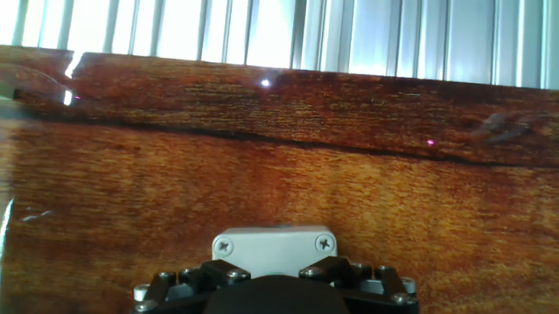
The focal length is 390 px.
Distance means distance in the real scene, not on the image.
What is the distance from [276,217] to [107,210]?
0.135 metres

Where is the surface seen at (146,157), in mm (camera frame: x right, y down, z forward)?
(-107, 1, 320)

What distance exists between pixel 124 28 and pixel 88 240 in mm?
175

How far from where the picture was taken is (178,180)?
12.49 inches

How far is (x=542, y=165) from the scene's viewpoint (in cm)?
30.8

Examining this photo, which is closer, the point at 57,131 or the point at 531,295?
the point at 531,295

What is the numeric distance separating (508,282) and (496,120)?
125 millimetres

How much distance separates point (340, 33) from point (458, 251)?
19.6 cm

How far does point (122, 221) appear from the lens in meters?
0.316

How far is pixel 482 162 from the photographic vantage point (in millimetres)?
310

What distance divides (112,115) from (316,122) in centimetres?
16.6

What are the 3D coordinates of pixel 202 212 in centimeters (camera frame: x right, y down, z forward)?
(-6.1, 4.4, 31.4)

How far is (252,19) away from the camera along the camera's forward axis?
329mm

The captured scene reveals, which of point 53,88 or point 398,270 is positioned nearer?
point 398,270

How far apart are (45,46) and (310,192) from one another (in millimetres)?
252

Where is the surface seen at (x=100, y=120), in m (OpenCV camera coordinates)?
(-0.146, -0.030, 0.324)

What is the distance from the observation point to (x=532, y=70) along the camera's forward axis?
0.317 meters

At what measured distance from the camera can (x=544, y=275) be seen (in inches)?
11.85

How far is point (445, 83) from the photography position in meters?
0.317

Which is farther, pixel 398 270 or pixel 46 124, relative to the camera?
pixel 46 124

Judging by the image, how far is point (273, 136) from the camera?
0.318 m
